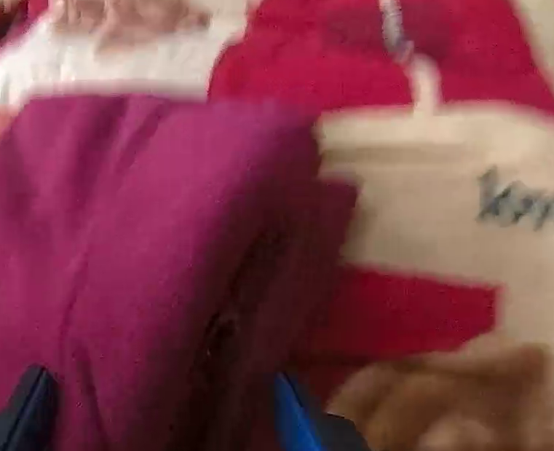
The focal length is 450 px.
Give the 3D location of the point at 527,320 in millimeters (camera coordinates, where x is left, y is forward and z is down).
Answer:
(-107, 164, 36)

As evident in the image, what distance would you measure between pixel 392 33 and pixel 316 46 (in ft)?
0.234

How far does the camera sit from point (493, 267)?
0.589 ft

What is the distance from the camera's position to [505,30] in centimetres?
31.2

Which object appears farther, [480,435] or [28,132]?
[28,132]

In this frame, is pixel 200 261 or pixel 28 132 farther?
pixel 28 132

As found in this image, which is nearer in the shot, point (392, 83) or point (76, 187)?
point (76, 187)

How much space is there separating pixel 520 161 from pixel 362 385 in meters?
0.135

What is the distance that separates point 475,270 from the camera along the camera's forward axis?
18.0 cm

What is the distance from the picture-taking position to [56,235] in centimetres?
16.1

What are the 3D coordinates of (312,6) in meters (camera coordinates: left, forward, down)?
(-0.044, 0.390, -0.204)

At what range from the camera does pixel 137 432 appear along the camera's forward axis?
9.7cm

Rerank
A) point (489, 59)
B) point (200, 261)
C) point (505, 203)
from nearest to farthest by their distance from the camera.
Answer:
point (200, 261), point (505, 203), point (489, 59)

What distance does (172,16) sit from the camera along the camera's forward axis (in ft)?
1.203

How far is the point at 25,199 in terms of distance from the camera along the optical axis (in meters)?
0.179

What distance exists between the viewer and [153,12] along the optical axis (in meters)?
0.372

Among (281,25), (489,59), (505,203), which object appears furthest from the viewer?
(281,25)

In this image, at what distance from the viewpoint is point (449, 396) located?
15.3 centimetres

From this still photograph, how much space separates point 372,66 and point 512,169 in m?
0.104

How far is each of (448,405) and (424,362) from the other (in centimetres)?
1.9

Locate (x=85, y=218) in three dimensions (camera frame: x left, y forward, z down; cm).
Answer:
(7.3, 16.0, -0.3)

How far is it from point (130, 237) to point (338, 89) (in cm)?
16.1

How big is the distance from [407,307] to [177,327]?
10.3 cm
